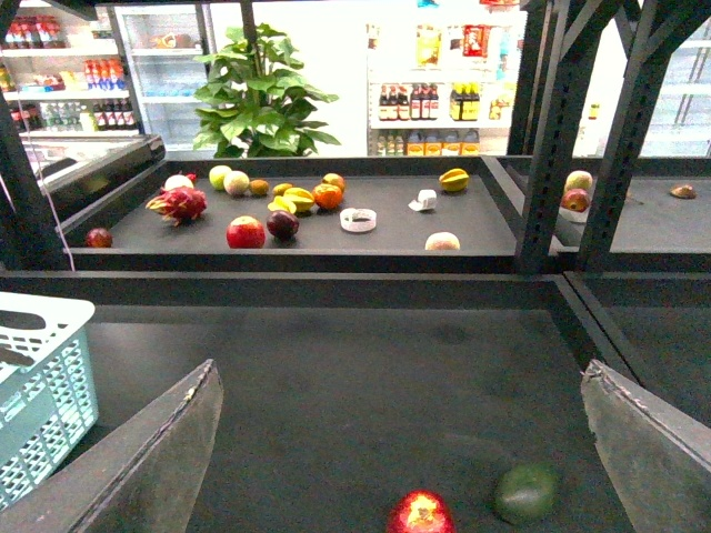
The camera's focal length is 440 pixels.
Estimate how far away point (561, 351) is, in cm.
76.1
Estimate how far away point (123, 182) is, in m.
1.388
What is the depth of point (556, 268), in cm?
94.6
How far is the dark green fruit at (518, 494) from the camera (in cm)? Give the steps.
Real size ≈ 6.8 cm
Edge pixels: (493, 494), (556, 494)
Size in the image = 556 − 493 = 63 px
Distance = focal length × real size ÷ size in the image = 440 × 6.8 ÷ 63 = 47.5 cm
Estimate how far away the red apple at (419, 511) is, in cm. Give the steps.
Real size ≈ 5.8 cm
Edge pixels: (392, 511), (448, 511)
Size in the image = 448 − 392 = 56 px
Distance = focal length × real size ÷ size in the image = 440 × 5.8 ÷ 56 = 45.6 cm
